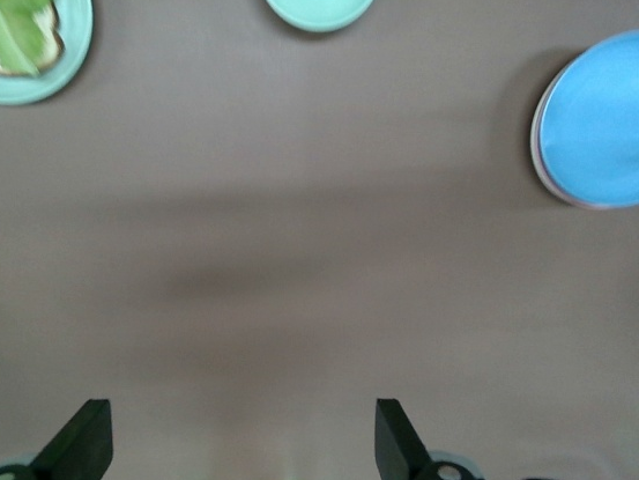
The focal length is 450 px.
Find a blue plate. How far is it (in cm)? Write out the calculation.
Position in the image: (586, 119)
Endpoints: (585, 52), (585, 206)
Size in pixels = 206 - 52 = 154 px
Physical size ~ 19.0 cm
Distance from the camera = focal length * physical size / size in pixels = 450 * 19.0 / 154 = 55.5 cm
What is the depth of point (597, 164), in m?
0.578
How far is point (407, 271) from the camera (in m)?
0.609
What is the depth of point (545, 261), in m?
0.622
